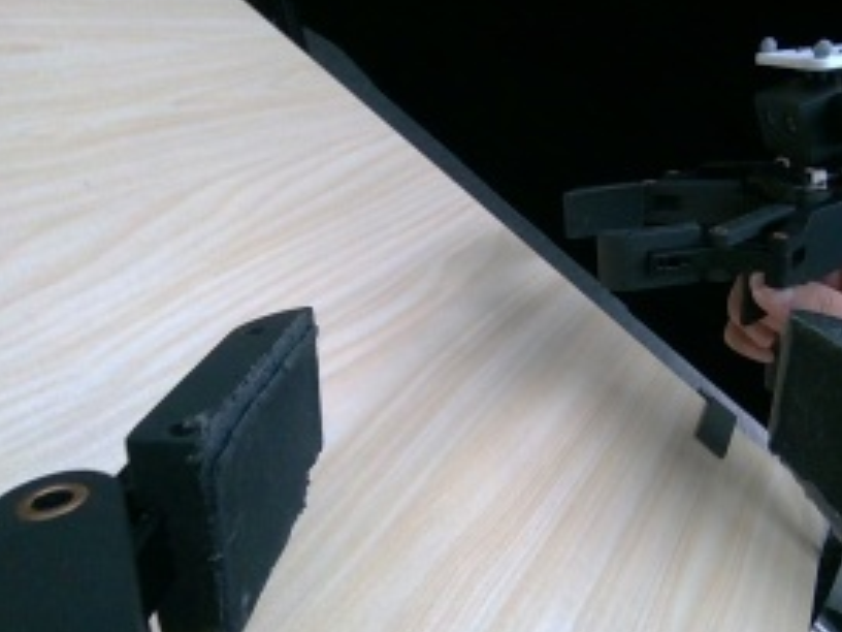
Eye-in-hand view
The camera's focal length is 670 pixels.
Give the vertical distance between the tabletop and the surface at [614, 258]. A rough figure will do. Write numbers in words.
Ten centimetres
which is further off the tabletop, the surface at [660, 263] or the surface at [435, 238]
The surface at [660, 263]
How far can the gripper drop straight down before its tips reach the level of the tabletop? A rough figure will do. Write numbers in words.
Sixteen centimetres
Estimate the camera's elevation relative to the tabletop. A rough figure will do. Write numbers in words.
Twenty-three centimetres
